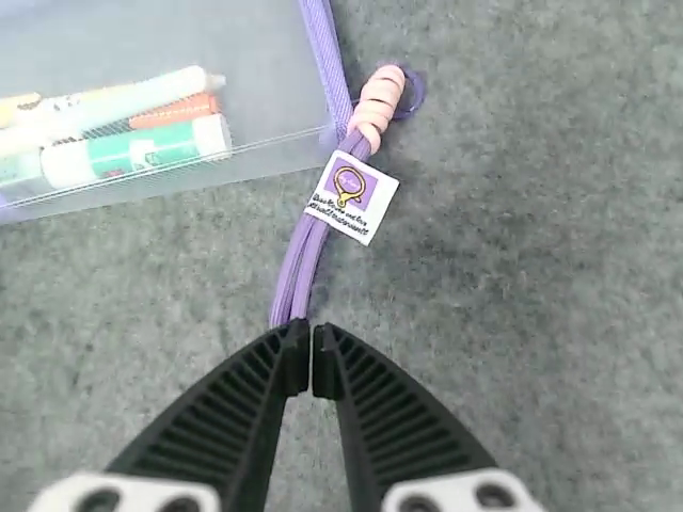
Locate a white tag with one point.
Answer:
[353, 197]

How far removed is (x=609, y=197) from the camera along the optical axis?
0.738 ft

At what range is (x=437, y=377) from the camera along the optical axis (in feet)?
0.69

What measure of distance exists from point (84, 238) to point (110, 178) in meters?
0.03

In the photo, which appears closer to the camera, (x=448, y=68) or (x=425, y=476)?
(x=425, y=476)

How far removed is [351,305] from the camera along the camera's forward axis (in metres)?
0.22

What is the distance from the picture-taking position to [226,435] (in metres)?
0.09

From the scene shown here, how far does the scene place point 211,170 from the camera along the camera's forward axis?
240mm

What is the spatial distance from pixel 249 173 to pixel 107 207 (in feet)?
0.24

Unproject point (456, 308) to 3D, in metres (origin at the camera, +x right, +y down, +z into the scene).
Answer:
(0.048, 0.024, 0.218)

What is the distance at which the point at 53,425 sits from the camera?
21.8cm

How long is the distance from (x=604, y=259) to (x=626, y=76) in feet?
0.31

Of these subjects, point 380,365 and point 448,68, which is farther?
point 448,68

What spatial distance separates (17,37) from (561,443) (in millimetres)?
341

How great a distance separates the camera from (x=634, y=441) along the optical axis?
20.1cm

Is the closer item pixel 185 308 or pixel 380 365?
pixel 380 365

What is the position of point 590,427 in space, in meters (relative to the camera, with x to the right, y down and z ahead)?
(0.101, 0.072, 0.203)

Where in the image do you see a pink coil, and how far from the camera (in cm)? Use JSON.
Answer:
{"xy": [379, 97], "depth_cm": 21.8}

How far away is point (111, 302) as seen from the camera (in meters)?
0.23
